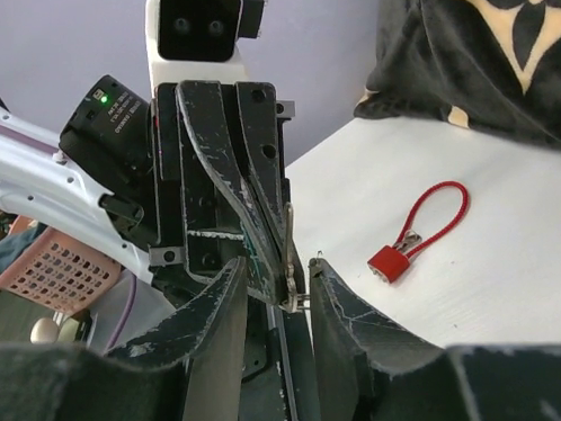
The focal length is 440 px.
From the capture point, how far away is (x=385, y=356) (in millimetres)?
70

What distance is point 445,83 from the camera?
0.473 m

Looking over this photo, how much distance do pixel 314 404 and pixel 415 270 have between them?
17.1 centimetres

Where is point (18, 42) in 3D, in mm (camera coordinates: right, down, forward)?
(-380, -244, 638)

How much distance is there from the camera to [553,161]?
433 millimetres

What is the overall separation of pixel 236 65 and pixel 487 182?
33.4 centimetres

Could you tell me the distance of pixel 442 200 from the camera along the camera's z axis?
493 millimetres

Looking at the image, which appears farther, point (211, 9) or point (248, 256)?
point (211, 9)

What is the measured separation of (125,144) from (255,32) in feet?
0.371

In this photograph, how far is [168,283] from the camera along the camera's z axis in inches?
18.66

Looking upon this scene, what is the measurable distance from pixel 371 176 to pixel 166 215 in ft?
1.353

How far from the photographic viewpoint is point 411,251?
468 millimetres

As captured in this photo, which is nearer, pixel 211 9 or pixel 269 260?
pixel 269 260

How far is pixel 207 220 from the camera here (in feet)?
0.733

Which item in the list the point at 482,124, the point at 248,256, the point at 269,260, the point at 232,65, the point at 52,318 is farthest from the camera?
the point at 52,318

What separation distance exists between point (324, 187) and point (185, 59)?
16.95 inches

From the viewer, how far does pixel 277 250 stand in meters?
0.175

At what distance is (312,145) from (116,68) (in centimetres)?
34.7

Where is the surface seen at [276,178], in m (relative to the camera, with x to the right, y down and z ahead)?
(-0.002, -0.015, 0.203)

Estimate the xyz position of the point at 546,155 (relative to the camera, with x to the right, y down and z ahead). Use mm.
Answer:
(271, -56, 442)

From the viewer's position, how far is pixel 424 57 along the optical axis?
1.567 feet

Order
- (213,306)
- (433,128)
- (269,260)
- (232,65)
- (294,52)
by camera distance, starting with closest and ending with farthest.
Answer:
(213,306), (269,260), (232,65), (433,128), (294,52)

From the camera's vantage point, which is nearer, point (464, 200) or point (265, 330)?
point (464, 200)
